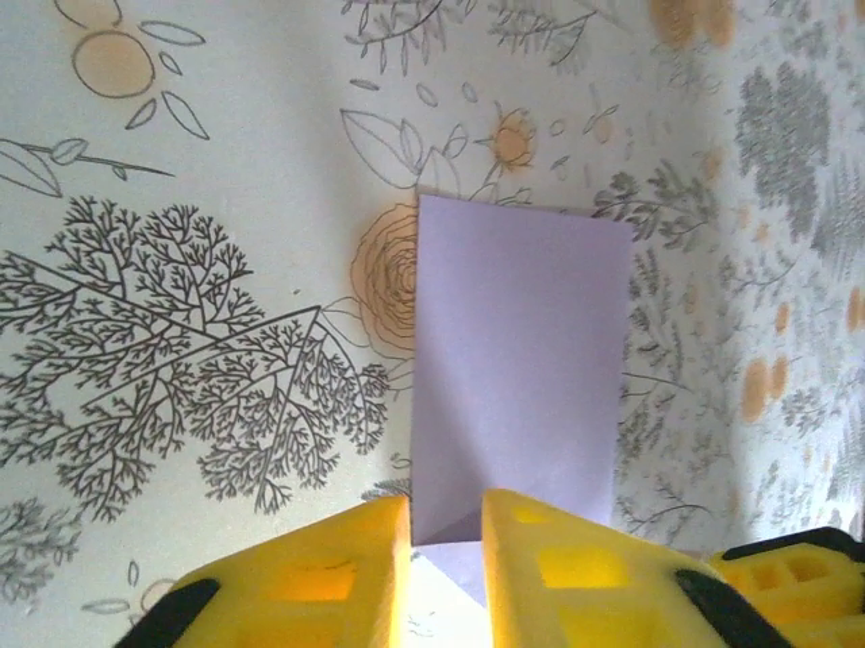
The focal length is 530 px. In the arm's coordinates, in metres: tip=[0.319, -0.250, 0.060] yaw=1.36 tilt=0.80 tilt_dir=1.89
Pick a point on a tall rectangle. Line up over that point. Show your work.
Tall rectangle: at (521, 351)
Spot straight below the gripper: (323, 457)
Gap right in the image ≈ 0.071 m
Gap up in the image ≈ 0.019 m
Image right, in the arm's axes = (cos(yaw), sin(yaw)) = (cos(1.36), sin(1.36)) = (0.209, 0.978)
Image up, in the arm's axes = (-sin(yaw), cos(yaw)) = (-0.978, 0.209)
Move = gap right × image right + gap up × image up = 0.071 × (0.209, 0.978) + 0.019 × (-0.978, 0.209) = (-0.004, 0.073) m
New position = tip + move = (0.319, -0.250) + (-0.004, 0.073) = (0.315, -0.177) m
Distance to move = √((-0.004)² + 0.073²) = 0.073 m
Lined up before the move (within 0.02 m)? 0.073 ≥ 0.02, so no
